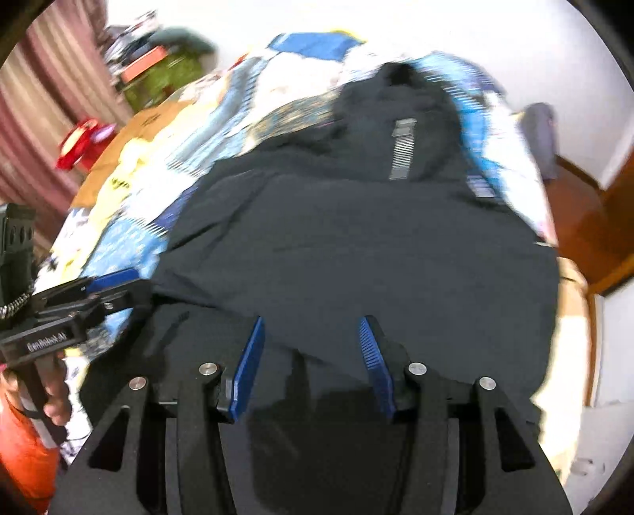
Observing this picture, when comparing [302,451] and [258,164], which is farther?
[258,164]

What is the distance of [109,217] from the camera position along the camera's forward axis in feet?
1.168

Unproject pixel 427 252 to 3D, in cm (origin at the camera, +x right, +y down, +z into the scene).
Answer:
(11.2, -0.9, 21.2)

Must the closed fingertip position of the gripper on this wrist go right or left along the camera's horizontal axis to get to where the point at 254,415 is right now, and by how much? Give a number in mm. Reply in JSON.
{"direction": "left", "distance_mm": 41}

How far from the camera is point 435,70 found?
366 mm

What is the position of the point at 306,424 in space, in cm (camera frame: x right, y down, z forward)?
(-0.2, 11.4, 14.4)

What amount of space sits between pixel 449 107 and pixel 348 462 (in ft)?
1.463

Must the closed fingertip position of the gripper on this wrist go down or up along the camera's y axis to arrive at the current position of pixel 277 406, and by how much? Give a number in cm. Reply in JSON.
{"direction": "down", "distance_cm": 6.7}

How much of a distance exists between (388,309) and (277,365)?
0.322 ft

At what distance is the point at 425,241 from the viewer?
216mm

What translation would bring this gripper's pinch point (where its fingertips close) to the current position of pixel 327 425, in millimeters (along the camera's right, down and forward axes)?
(12, 78, 14)

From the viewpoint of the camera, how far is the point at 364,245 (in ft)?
0.713

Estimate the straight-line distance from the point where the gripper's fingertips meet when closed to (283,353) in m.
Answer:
0.061

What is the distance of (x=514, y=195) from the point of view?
0.287 meters

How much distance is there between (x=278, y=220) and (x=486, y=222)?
234 millimetres

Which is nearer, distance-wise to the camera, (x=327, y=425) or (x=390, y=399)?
(x=390, y=399)

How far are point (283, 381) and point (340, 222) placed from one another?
0.149 m

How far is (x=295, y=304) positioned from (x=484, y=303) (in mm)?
176

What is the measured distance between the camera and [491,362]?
0.507ft

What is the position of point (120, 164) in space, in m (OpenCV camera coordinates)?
(-0.430, -0.223, 0.399)

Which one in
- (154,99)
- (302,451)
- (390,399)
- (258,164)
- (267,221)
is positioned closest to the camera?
(390,399)

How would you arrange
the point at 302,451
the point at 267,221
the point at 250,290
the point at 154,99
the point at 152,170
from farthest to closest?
the point at 154,99 → the point at 152,170 → the point at 267,221 → the point at 250,290 → the point at 302,451

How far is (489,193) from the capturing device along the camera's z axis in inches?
10.04

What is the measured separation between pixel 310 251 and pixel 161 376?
17.3 cm

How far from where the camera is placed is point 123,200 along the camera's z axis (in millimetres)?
372

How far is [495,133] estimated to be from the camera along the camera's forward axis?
34.4cm
